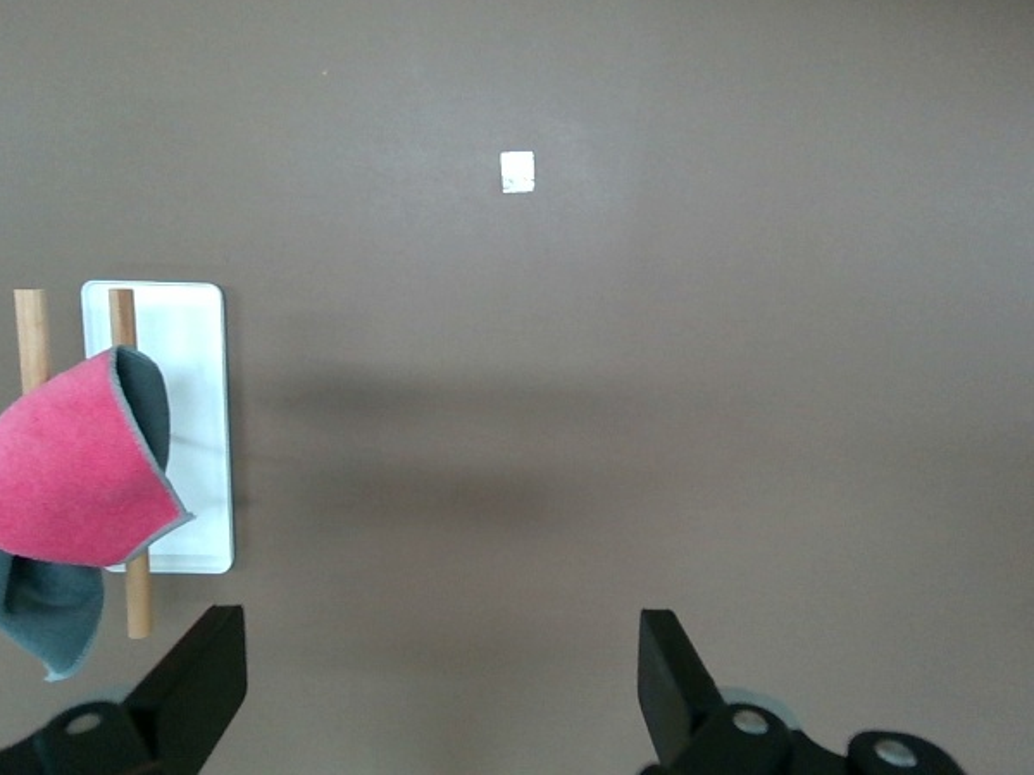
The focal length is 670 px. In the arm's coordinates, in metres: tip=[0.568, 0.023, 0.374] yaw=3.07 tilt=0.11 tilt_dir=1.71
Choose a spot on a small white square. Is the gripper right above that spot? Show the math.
Small white square: pixel (516, 173)
Spot straight below the gripper: (463, 355)
Gap right in the image ≈ 0.044 m
Gap up in the image ≈ 0.141 m
Image right, in the arm's axes = (cos(yaw), sin(yaw)) = (cos(3.07), sin(3.07)) = (-0.997, 0.072)
Image up, in the arm's axes = (-sin(yaw), cos(yaw)) = (-0.072, -0.997)
Move = gap right × image right + gap up × image up = 0.044 × (-0.997, 0.072) + 0.141 × (-0.072, -0.997) = (-0.054, -0.137) m
Target = tip + move = (0.568, 0.023) + (-0.054, -0.137) = (0.514, -0.114) m
Distance to move = √((-0.054)² + (-0.137)²) = 0.147 m
Lined up (within 0.02 m)? 0.147 ≥ 0.02, so no
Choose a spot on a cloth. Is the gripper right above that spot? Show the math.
Cloth: pixel (52, 472)
Spot straight below the gripper: (463, 355)
Gap right in the image ≈ -0.227 m
Gap up in the image ≈ -0.030 m
Image right, in the arm's axes = (cos(yaw), sin(yaw)) = (cos(3.07), sin(3.07)) = (-0.997, 0.072)
Image up, in the arm's axes = (-sin(yaw), cos(yaw)) = (-0.072, -0.997)
Move = gap right × image right + gap up × image up = -0.227 × (-0.997, 0.072) + (-0.030) × (-0.072, -0.997) = (0.228, 0.014) m
Target = tip + move = (0.568, 0.023) + (0.228, 0.014) = (0.796, 0.037) m
Distance to move = √(0.228² + 0.014²) = 0.228 m
Lined up (within 0.02 m)? 0.228 ≥ 0.02, so no
